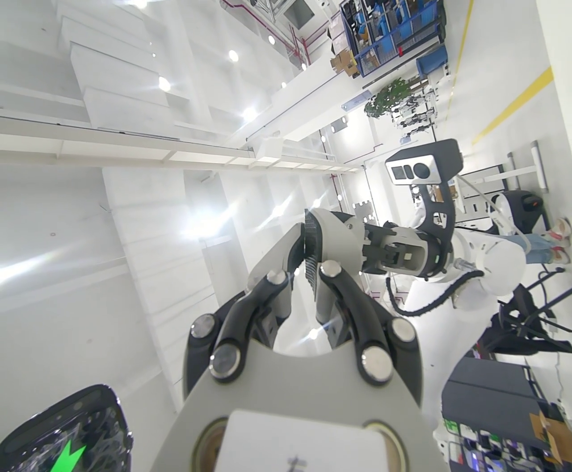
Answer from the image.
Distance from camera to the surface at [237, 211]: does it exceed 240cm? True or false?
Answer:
true
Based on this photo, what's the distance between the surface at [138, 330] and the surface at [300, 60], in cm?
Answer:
825cm
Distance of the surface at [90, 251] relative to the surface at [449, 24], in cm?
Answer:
710cm
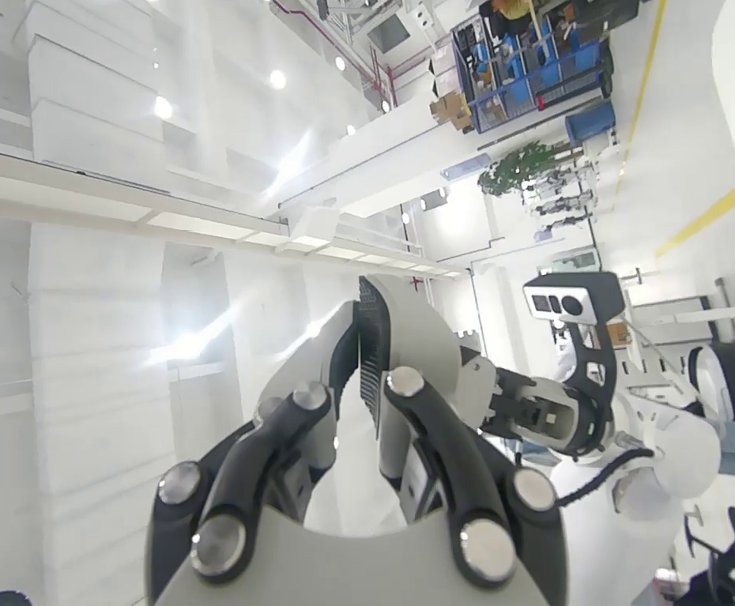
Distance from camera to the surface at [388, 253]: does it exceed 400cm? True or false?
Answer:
true
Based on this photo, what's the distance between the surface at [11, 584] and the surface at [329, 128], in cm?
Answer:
704cm
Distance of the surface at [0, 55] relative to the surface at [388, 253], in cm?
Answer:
547cm
